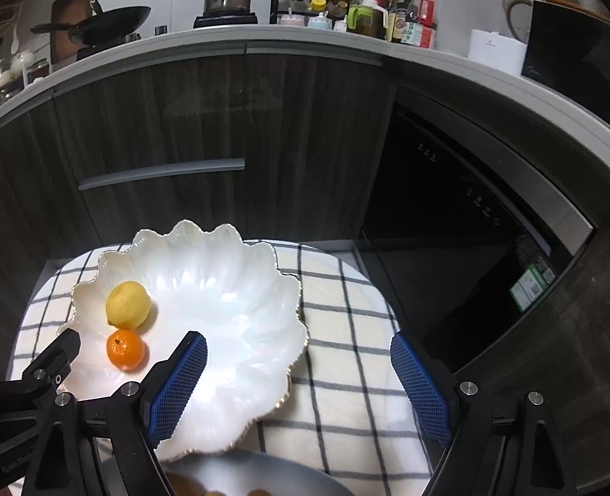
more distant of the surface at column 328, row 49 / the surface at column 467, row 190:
the surface at column 328, row 49
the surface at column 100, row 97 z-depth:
47.5 cm
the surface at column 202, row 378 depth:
24.9 cm
